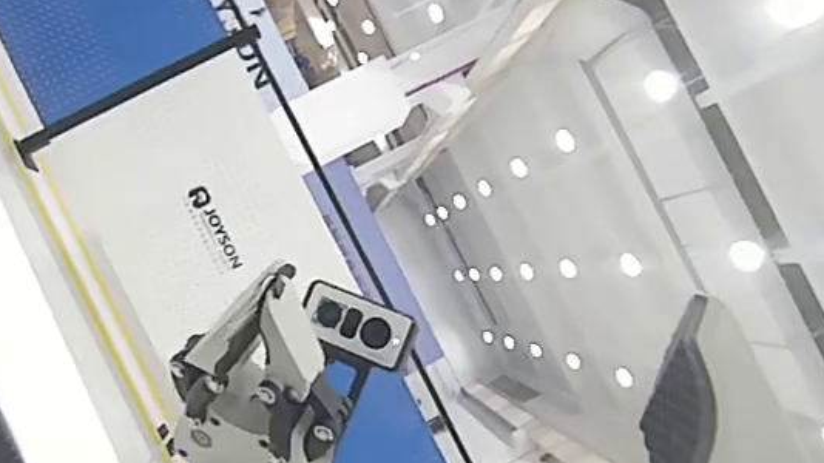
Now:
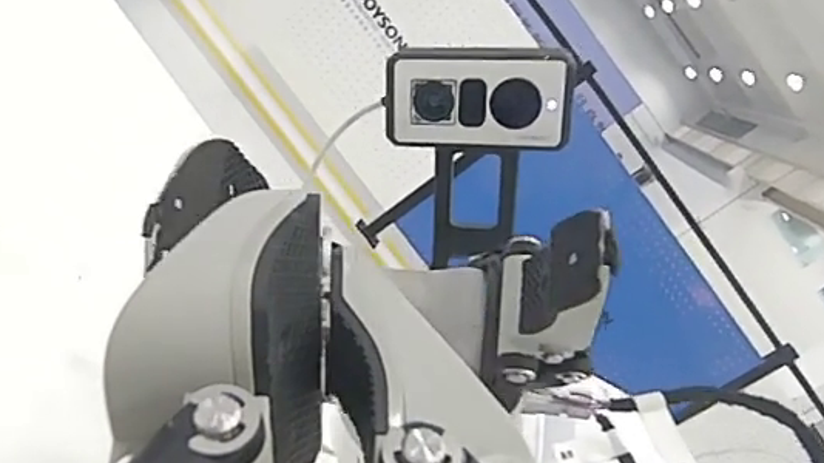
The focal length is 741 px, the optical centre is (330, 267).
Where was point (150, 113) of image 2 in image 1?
[10, 293]
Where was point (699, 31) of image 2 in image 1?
[498, 301]
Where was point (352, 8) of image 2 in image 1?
[197, 221]
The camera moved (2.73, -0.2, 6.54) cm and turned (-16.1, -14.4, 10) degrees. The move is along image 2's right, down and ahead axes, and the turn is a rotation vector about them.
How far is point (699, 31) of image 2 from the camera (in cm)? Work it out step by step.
Match in image 1: (498, 301)
Lens distortion: small
Corrected for the turn = (498, 301) rotated by (16.1, 14.4, -10) degrees = (705, 30)
Shift in x = 705 − 699 = 6 px, too small to triangulate
Estimated depth ≈ 647.3 cm
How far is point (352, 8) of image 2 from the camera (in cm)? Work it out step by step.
Match in image 1: (197, 221)
Lens distortion: small
Corrected for the turn = (197, 221) rotated by (16.1, 14.4, -10) degrees = (358, 14)
Shift in x = 358 − 352 = 6 px, too small to triangulate
Estimated depth ≈ 309.0 cm
